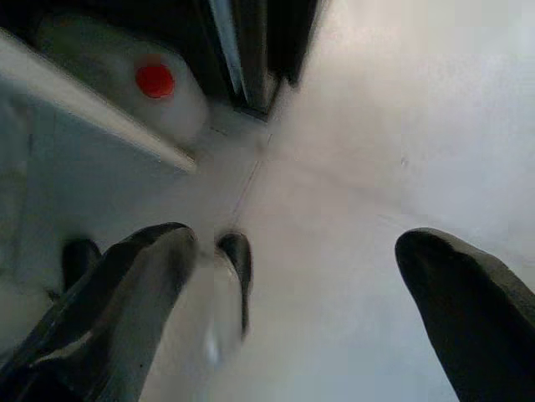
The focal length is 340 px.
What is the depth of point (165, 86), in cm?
39.6
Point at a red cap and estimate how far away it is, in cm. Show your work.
Position in the image: (155, 79)
Edges: (138, 86), (171, 75)
Apparent size = √((171 − 138)² + (86 − 75)²) = 35 px
Physical size ≈ 4.0 cm
Distance = focal length × physical size ÷ apparent size = 340 × 4.0 ÷ 35 = 38.9 cm
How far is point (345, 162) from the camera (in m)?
0.629
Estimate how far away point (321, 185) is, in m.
0.630
